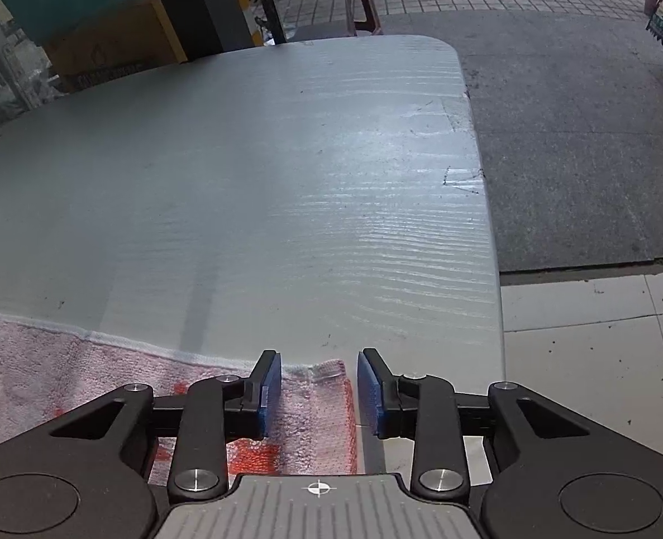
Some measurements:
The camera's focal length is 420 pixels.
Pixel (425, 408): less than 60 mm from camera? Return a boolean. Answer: false
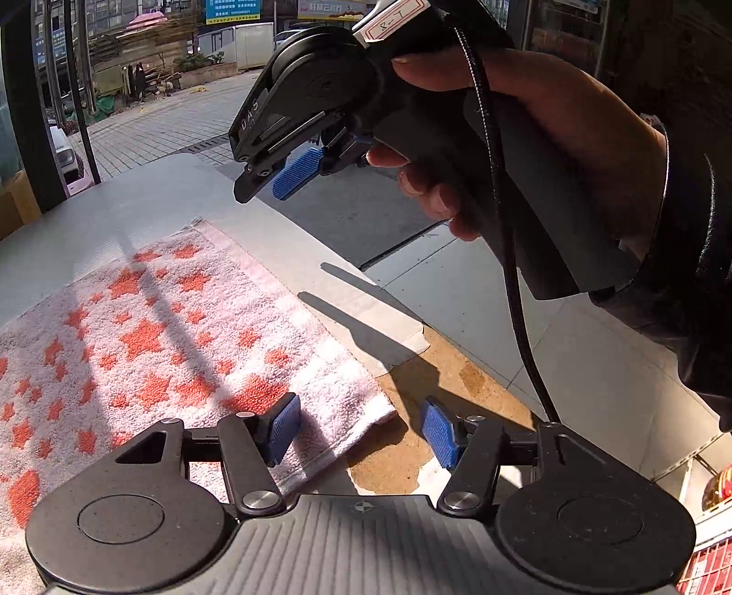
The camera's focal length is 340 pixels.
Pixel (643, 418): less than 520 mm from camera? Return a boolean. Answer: false
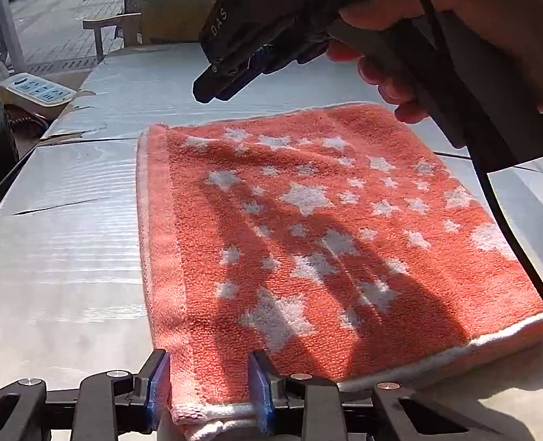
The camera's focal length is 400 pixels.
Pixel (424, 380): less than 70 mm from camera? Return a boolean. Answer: false
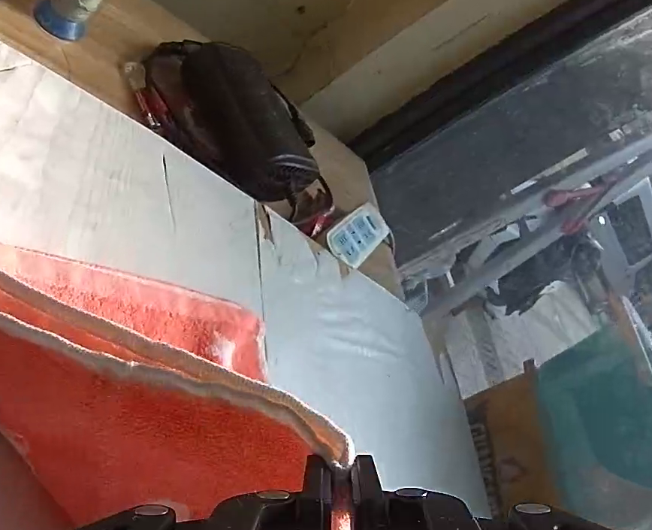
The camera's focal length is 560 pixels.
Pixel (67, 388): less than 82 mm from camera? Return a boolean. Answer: false
